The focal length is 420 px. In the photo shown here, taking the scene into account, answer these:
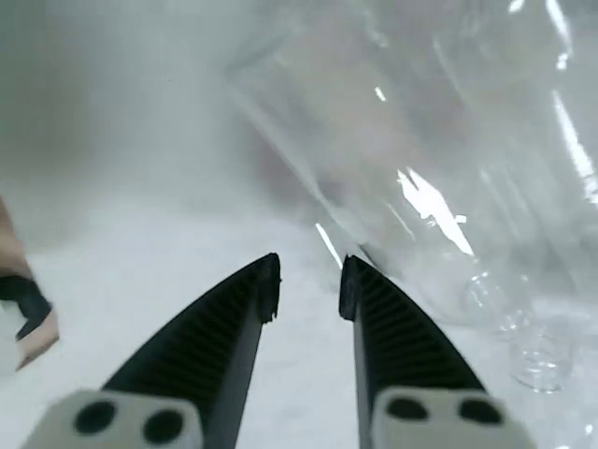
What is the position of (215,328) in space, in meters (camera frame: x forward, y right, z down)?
(0.103, -0.022, 0.025)

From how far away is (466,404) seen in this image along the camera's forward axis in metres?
0.078

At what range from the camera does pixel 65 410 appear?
2.93 inches

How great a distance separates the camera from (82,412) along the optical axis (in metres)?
0.074

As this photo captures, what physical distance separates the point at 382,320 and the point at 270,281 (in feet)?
0.124

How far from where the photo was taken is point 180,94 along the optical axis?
13.2 cm

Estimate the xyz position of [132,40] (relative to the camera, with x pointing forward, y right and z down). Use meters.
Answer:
(0.125, -0.051, -0.054)

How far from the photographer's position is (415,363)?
9.2cm

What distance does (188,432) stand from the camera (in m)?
0.071

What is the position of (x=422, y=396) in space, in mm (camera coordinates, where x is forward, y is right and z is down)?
(80, 22, 32)

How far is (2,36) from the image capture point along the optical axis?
123mm

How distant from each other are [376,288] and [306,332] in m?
0.065

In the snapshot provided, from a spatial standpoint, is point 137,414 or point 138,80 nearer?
point 137,414

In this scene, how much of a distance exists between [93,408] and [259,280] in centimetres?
5.7

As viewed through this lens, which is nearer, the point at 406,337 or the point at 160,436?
the point at 160,436

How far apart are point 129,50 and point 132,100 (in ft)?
0.049

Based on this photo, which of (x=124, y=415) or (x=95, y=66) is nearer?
(x=124, y=415)

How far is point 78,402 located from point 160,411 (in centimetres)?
1.5

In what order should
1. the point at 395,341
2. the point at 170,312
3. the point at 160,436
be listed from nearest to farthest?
1. the point at 160,436
2. the point at 395,341
3. the point at 170,312

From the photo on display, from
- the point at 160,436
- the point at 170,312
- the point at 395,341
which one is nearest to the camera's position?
the point at 160,436

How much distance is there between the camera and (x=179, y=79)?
0.428 feet

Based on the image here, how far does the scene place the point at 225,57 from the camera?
0.128 meters
